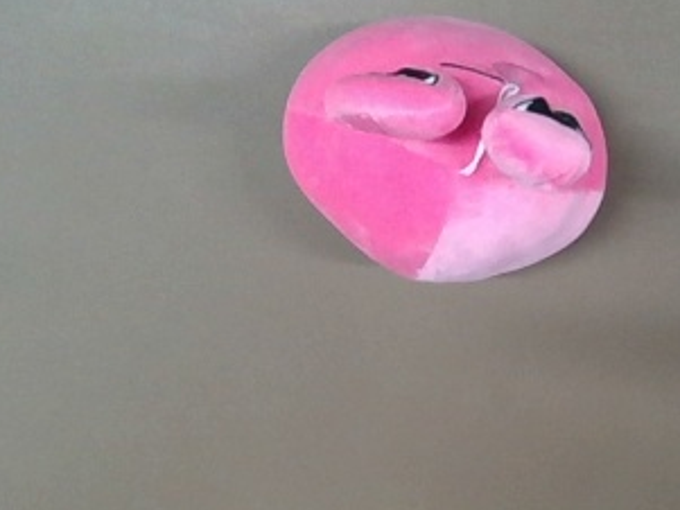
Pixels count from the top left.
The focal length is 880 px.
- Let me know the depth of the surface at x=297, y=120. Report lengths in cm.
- 50.3 cm
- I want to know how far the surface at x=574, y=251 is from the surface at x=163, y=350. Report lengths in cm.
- 29.3 cm
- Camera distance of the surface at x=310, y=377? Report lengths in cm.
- 62.0 cm
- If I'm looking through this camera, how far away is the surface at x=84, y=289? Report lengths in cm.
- 63.6 cm
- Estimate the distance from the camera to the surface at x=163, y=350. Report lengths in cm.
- 63.6 cm
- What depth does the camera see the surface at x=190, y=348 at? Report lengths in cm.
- 63.2 cm
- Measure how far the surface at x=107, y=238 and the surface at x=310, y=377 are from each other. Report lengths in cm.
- 16.7 cm
